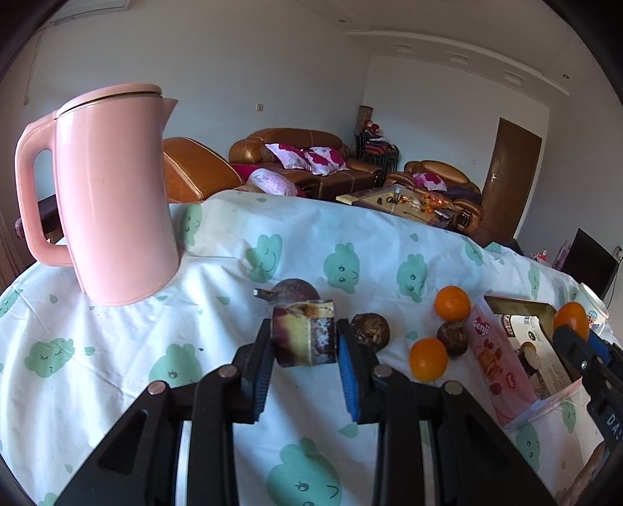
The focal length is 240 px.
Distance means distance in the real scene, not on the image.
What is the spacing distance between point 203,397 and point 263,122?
2989mm

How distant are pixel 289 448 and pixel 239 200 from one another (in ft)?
0.917

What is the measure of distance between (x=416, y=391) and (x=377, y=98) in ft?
16.220

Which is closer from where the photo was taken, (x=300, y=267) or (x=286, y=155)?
(x=300, y=267)

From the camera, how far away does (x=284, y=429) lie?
5.10 inches

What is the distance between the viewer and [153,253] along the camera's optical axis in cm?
21.5

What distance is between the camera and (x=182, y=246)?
29.0cm

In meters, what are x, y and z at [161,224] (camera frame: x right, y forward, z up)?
(-0.154, 0.220, 0.045)

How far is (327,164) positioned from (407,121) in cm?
231.6

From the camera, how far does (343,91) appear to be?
3.188 meters

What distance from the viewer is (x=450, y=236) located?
0.298 metres

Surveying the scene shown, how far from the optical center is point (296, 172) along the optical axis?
2.070 metres

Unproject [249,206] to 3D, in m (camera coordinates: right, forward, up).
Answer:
(-0.070, 0.291, 0.075)

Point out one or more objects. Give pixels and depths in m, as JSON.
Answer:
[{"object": "pink kettle", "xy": [112, 194], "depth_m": 0.152}, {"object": "dark purple-and-yellow fruit chunk", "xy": [304, 336], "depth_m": 0.102}]

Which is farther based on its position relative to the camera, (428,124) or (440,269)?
(428,124)

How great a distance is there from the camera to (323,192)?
2275 mm

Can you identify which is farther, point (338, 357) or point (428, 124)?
point (428, 124)

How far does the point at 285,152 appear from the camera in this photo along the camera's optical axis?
219.5 cm
